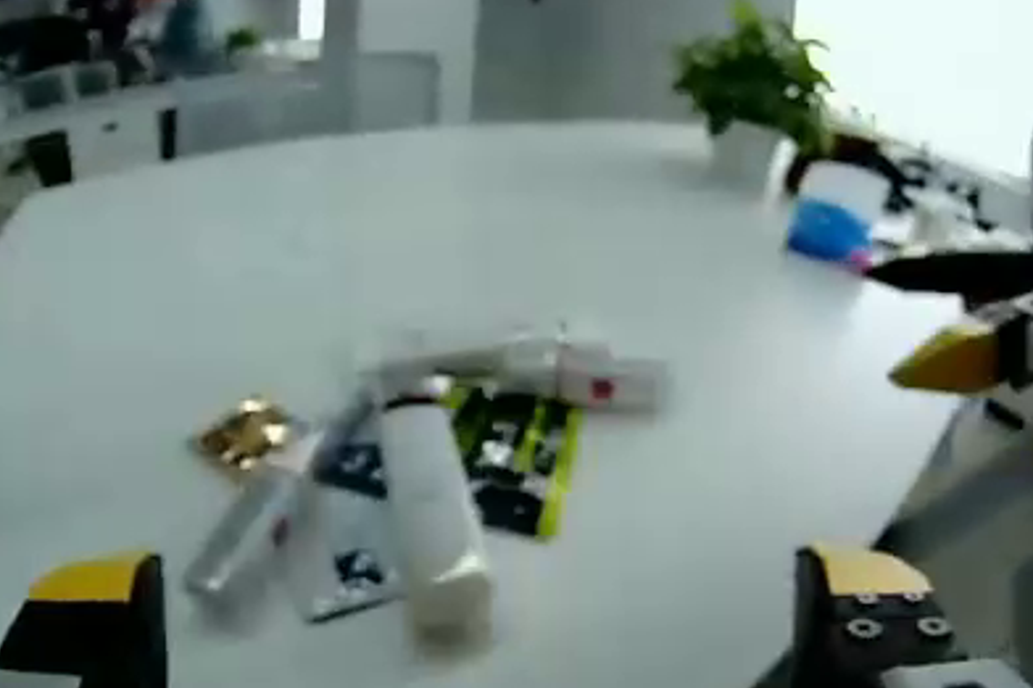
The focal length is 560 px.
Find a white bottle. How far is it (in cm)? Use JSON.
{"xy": [441, 560], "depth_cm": 22.5}
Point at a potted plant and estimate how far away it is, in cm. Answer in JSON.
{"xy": [757, 85], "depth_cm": 87.9}
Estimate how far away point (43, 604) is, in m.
0.069
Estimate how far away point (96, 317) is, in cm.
45.8
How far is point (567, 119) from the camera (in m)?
3.095
